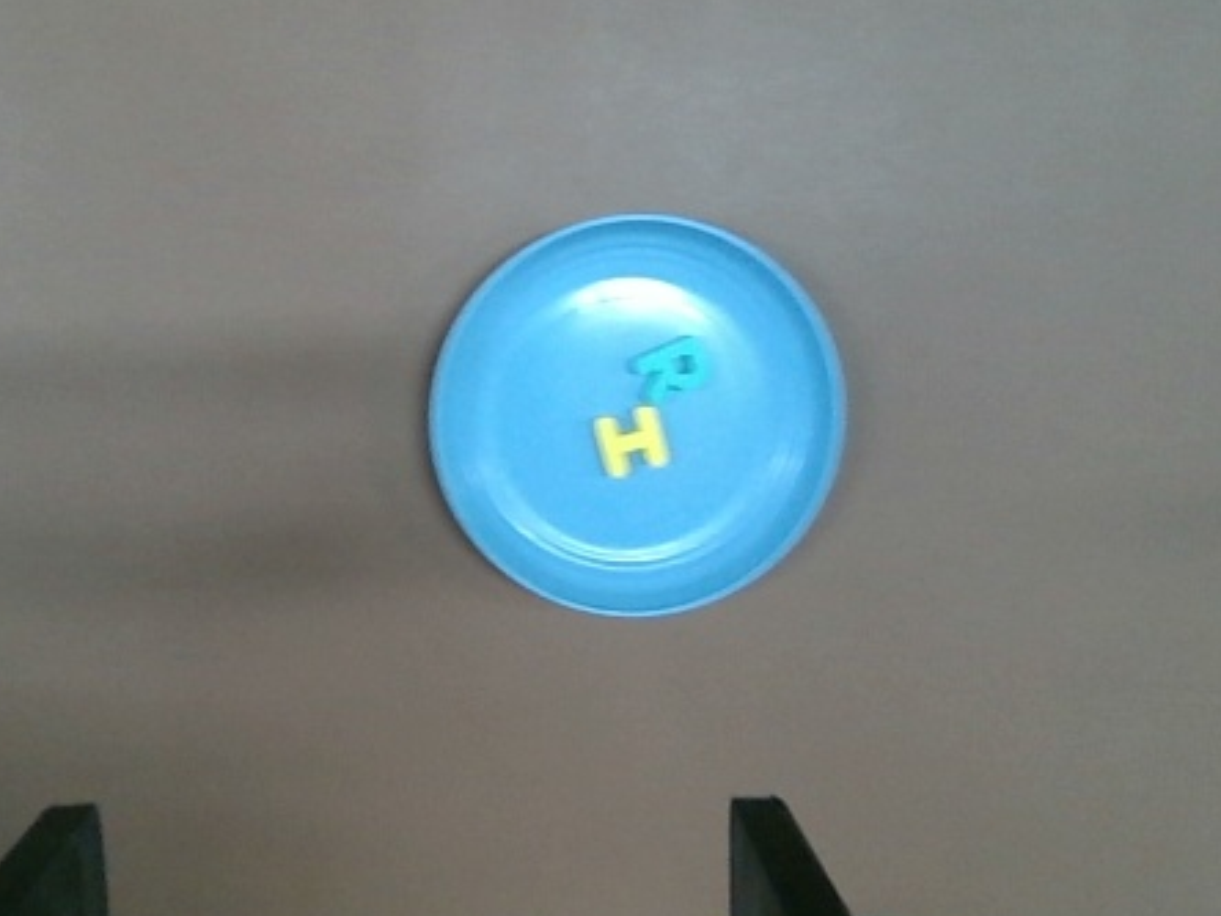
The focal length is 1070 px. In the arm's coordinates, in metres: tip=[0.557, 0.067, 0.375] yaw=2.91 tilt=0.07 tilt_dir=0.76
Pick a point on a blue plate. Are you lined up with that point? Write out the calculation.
Blue plate: pixel (499, 466)
Going straight down, the gripper lands at: (488, 420)
Gap right in the picture ≈ 0.005 m
Gap up in the picture ≈ -0.024 m
Picture right, in the arm's axes = (cos(yaw), sin(yaw)) = (cos(2.91), sin(2.91)) = (-0.973, 0.230)
Picture up, in the arm's axes = (-sin(yaw), cos(yaw)) = (-0.230, -0.973)
Move = gap right × picture right + gap up × picture up = 0.005 × (-0.973, 0.230) + (-0.024) × (-0.230, -0.973) = (0.001, 0.025) m
Target = tip + move = (0.557, 0.067) + (0.001, 0.025) = (0.558, 0.092) m
Distance to move = √(0.001² + 0.025²) = 0.025 m
Lined up (within 0.02 m)? 0.025 ≥ 0.02, so no
